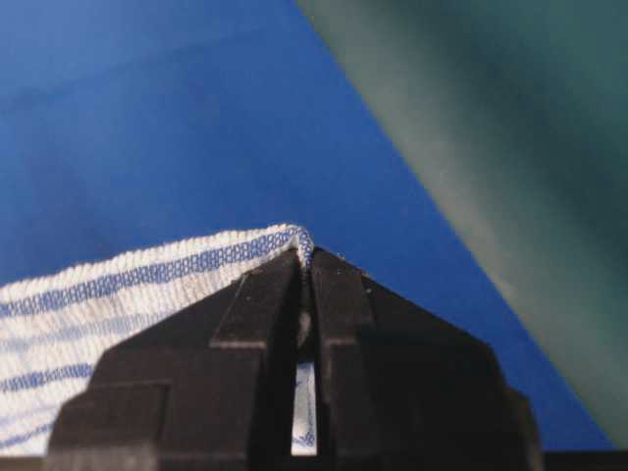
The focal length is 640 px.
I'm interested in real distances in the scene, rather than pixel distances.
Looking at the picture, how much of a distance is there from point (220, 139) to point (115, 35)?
3.78 inches

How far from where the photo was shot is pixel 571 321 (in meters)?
0.318

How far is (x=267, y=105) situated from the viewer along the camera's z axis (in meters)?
0.398

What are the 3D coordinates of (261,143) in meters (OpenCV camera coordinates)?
(-0.029, -0.061, 0.387)

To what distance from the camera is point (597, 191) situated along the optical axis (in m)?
0.329

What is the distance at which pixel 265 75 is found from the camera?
15.86 inches

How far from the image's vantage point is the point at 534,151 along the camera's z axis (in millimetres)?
340

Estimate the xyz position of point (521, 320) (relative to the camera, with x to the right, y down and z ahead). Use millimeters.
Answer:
(110, 39, 331)

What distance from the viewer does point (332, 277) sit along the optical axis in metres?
0.121

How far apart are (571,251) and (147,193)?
0.232m

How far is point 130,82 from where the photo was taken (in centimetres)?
39.9

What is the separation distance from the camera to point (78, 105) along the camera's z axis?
0.394 metres

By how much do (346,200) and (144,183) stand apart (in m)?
0.117

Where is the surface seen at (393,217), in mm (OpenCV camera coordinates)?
(48, -16, 362)

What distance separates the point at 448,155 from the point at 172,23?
0.193 m

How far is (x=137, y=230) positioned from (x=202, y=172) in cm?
5.2

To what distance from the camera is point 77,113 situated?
391mm

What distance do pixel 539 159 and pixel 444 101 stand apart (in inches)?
2.40
